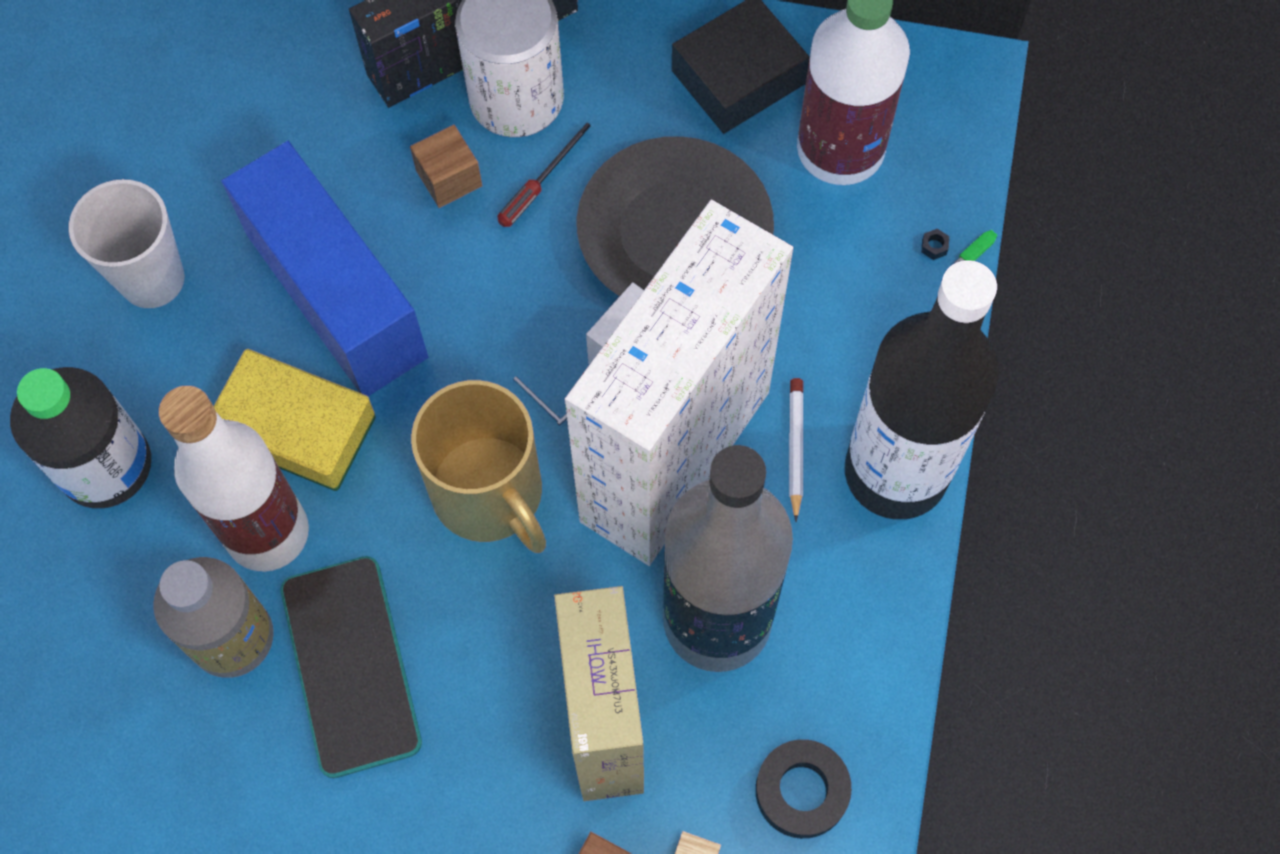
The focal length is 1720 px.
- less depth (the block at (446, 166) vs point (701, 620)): Point (701, 620).
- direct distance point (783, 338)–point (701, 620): 0.29 metres.
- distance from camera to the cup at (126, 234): 1.27 metres.
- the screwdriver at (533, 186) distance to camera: 1.31 metres.
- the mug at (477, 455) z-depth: 1.24 metres.
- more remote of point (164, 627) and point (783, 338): Point (783, 338).
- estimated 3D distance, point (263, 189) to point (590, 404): 0.36 metres.
